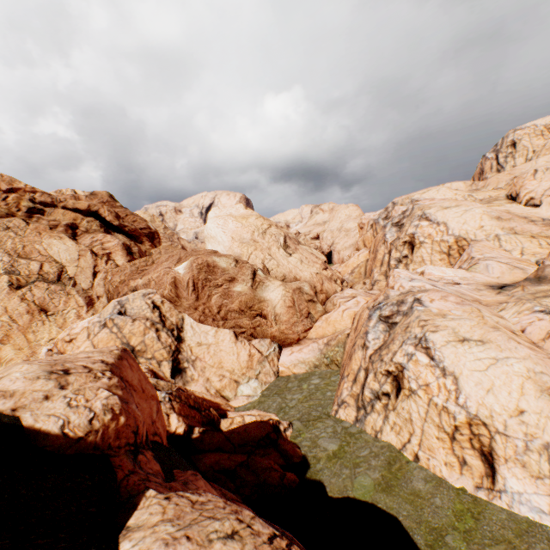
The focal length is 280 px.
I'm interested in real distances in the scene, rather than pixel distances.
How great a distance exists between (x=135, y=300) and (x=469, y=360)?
27181 mm

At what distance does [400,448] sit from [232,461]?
8.84 meters

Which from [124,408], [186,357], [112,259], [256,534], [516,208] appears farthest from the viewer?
[516,208]

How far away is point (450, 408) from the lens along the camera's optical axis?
490 inches

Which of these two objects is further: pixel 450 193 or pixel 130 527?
pixel 450 193

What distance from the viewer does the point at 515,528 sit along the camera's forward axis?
31.8 feet

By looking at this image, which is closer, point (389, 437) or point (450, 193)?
point (389, 437)

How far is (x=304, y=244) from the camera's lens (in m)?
47.2

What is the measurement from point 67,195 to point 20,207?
38.6ft

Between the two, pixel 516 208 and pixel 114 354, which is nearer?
pixel 114 354

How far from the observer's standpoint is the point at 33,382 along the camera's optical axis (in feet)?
20.8

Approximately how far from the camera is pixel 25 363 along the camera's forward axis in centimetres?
788

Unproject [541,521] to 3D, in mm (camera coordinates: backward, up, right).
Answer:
(-9695, -8680, 9407)

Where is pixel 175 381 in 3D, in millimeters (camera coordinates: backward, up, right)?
(-24953, -9708, -9007)

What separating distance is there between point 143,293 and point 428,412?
2596cm

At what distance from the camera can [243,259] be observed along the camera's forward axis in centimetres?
3853

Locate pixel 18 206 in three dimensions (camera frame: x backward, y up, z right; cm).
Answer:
(-3431, 852, -3201)

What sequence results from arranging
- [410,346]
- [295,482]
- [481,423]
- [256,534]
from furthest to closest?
[410,346] → [295,482] → [481,423] → [256,534]

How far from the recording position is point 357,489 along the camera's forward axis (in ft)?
41.2

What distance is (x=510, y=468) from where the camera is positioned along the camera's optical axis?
10.8m

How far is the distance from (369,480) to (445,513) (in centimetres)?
311

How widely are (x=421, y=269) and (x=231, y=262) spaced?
1978 cm

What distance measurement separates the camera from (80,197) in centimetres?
4506
